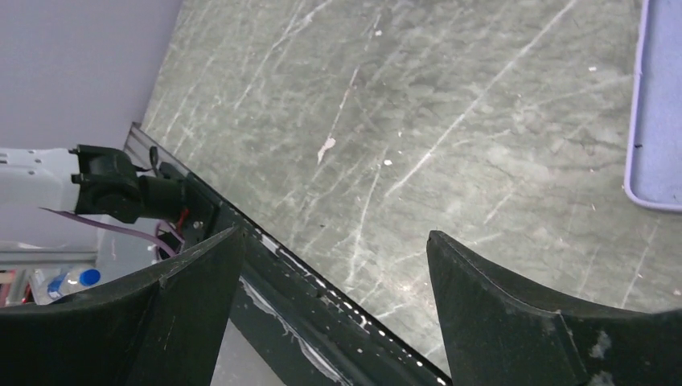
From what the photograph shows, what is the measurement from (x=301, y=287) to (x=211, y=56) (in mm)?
418

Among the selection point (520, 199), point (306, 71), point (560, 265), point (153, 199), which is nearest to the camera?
point (560, 265)

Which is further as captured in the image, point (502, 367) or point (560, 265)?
point (560, 265)

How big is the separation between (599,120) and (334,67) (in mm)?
264

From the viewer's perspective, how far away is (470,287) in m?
0.095

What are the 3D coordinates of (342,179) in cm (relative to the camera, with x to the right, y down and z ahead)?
(-0.5, -1.2, 36.5)

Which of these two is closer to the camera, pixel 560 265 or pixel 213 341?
pixel 213 341

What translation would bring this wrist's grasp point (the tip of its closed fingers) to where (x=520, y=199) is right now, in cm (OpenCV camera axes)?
(13.5, -1.2, 10.9)

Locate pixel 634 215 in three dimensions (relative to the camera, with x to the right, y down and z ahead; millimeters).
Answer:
(181, 15, 217)

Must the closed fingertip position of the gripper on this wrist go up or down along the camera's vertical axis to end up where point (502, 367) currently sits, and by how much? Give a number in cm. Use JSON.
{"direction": "down", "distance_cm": 2.0}

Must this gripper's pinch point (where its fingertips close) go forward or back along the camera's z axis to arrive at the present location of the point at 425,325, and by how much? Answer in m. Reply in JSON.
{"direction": "forward", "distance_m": 0.138}

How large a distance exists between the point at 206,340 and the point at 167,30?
2.483 feet

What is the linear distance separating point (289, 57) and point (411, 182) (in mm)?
250

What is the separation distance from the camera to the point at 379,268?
1.057 feet

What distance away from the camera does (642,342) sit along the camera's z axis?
44mm

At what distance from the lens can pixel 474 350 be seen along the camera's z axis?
0.092 m

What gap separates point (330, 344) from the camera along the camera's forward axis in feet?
1.117

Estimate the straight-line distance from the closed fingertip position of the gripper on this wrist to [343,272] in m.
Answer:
0.205

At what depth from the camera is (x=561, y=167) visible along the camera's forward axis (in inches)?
9.67

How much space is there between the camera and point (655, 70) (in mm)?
220

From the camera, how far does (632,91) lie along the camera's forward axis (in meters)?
0.228

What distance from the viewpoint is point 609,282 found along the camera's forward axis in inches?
8.65

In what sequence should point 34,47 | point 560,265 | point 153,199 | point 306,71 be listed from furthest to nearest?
point 34,47
point 153,199
point 306,71
point 560,265

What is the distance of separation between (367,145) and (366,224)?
0.079 m

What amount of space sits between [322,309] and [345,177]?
13.7 cm

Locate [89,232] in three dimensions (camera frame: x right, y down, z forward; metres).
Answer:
(-0.550, 0.088, 0.737)

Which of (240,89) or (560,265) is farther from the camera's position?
(240,89)
